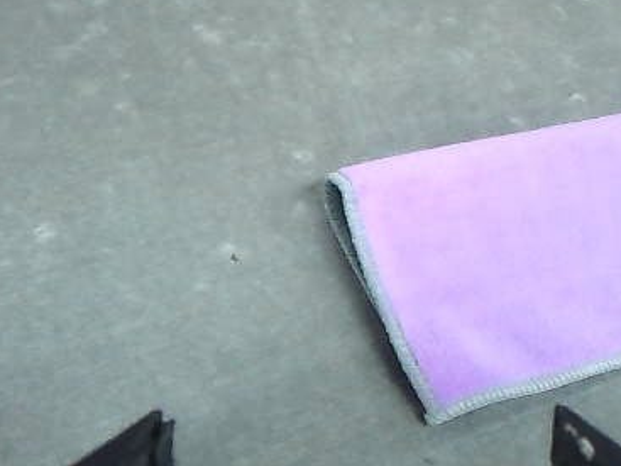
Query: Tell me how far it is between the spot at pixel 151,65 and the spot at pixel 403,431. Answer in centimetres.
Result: 22.5cm
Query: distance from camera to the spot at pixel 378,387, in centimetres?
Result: 32.7cm
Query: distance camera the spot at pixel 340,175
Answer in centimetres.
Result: 35.9cm
